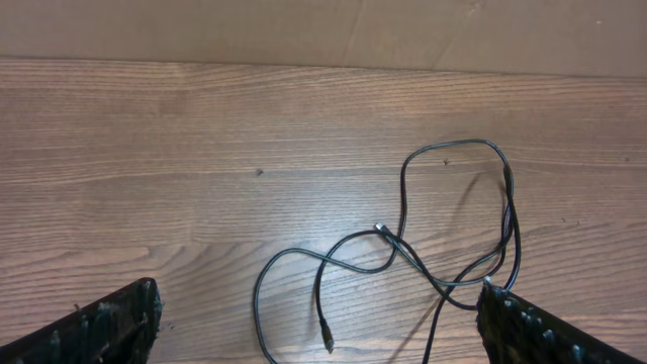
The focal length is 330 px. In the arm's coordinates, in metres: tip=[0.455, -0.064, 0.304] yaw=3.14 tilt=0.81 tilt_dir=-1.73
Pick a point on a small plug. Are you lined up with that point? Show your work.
Small plug: pixel (327, 334)
Going straight down, the gripper lands at: (279, 298)
Gap right in the image ≈ 0.057 m
Gap up in the image ≈ -0.039 m
Image right, in the arm's axes = (cos(yaw), sin(yaw)) = (cos(3.14), sin(3.14)) = (-1.000, 0.002)
Image up, in the arm's axes = (-sin(yaw), cos(yaw)) = (-0.002, -1.000)
Move = gap right * image right + gap up * image up = 0.057 * (-1.000, 0.002) + (-0.039) * (-0.002, -1.000) = (-0.057, 0.039) m
New position = tip + move = (0.455, -0.064) + (-0.057, 0.039) = (0.398, -0.025) m
Distance to move = sqrt((-0.057)^2 + 0.039^2) = 0.069 m
Lined up (within 0.02 m)? 0.069 >= 0.02, so no
